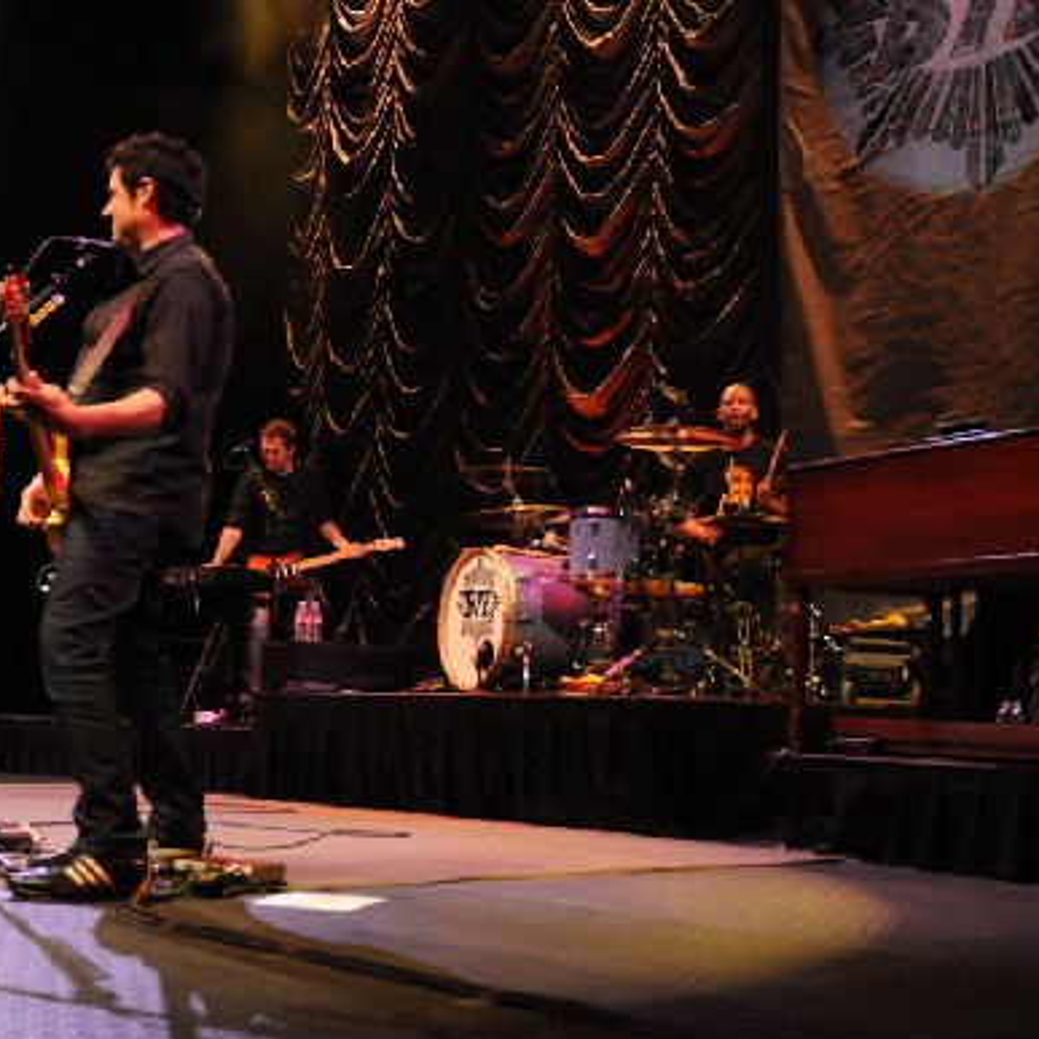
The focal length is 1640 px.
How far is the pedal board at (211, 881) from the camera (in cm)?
422.3
